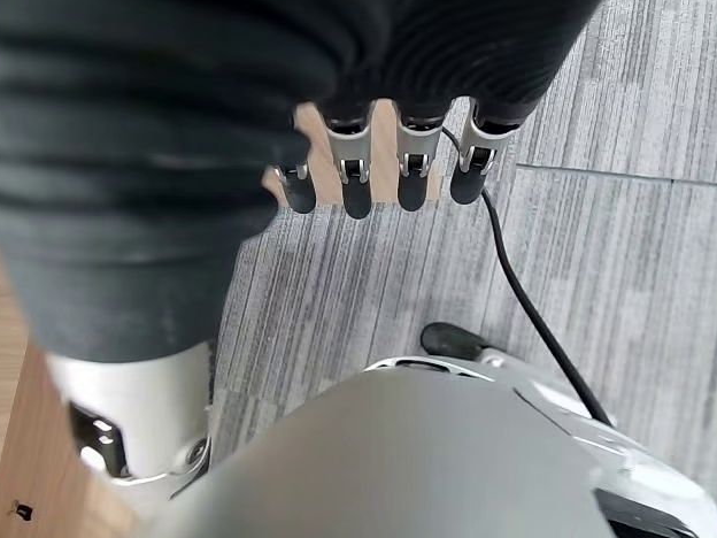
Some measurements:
Query: From the camera's viewpoint, is the point at column 711, row 274 closer in than the point at column 476, row 86?
Result: no
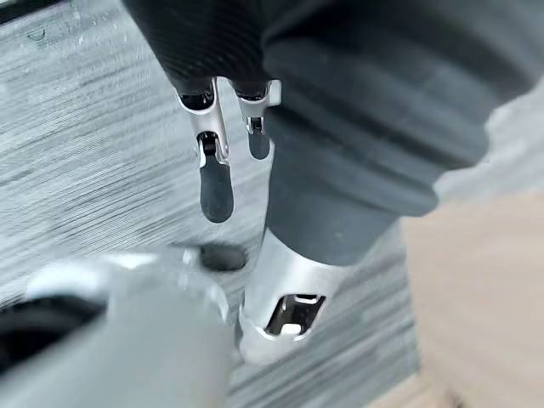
Query: From the camera's viewpoint, is the point at column 262, row 42 closer in than the point at column 6, row 320?
Result: yes
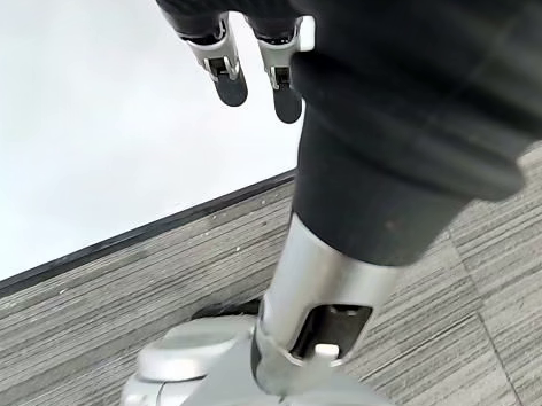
Query: From the camera's viewpoint, is the point at column 335, row 228 closer in than the point at column 411, row 366?
Result: yes
